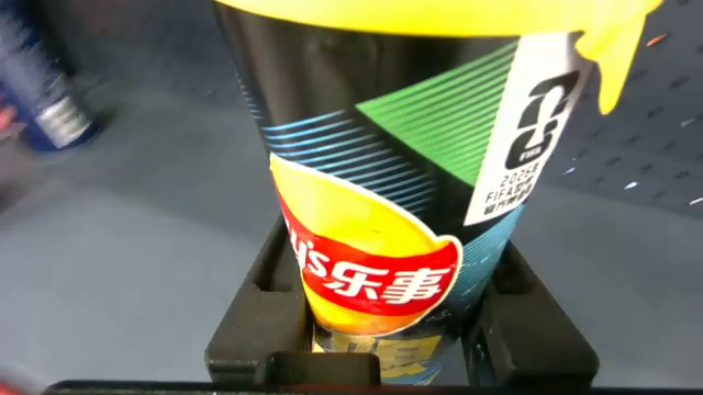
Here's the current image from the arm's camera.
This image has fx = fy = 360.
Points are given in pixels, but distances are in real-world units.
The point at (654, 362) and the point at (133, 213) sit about 39 cm from each other.
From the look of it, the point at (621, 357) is 23 cm from the camera.
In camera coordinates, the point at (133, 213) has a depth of 29 cm.
